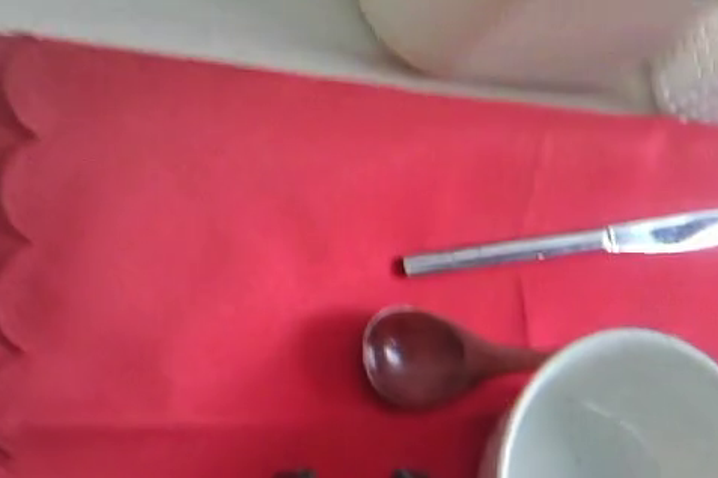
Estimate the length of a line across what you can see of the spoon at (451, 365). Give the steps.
Physical size ≈ 3.5 cm
Opposite edges: (440, 405), (463, 328)
Size in pixels = √((463 - 440)² + (405 - 328)²) = 80 px
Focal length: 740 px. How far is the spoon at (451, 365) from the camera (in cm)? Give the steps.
Depth = focal length × physical size / size in pixels = 740 × 3.5 / 80 = 32.4 cm
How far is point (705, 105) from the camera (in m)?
0.376
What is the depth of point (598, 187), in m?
0.357
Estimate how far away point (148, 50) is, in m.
0.303
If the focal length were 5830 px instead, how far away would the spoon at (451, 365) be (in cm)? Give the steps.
Depth = focal length × physical size / size in pixels = 5830 × 3.5 / 80 = 255.1 cm
